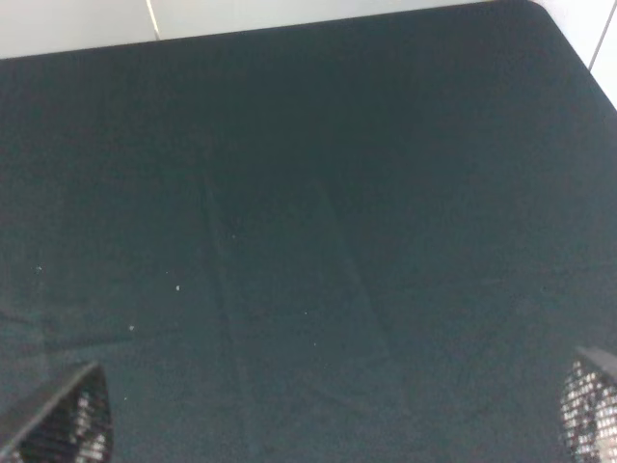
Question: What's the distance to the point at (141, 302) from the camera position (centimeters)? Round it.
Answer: Approximately 43 centimeters.

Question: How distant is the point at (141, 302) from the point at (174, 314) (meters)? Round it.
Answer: roughly 0.03 meters

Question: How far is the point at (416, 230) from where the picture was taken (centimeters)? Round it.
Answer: Somewhere near 47 centimeters.

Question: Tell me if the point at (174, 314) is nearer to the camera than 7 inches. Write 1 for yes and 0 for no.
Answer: 0

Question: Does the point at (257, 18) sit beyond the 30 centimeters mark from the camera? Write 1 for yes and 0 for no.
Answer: 1

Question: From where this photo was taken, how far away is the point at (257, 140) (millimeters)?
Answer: Around 536 millimeters.

